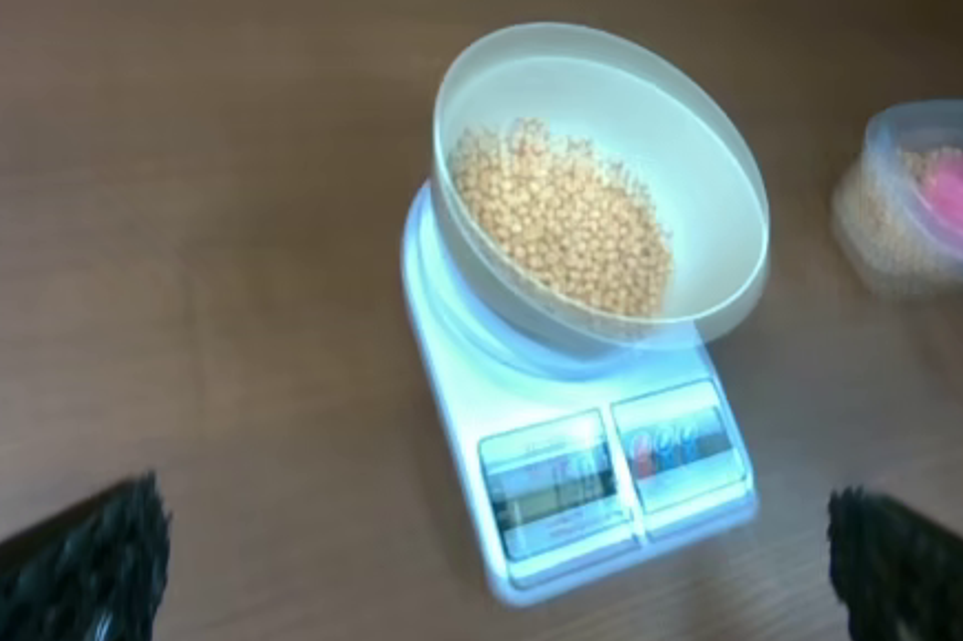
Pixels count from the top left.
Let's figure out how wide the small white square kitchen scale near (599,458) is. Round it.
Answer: 17 centimeters
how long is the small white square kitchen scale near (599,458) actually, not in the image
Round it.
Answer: 27 centimeters
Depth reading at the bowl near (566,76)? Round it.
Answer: 38 centimeters
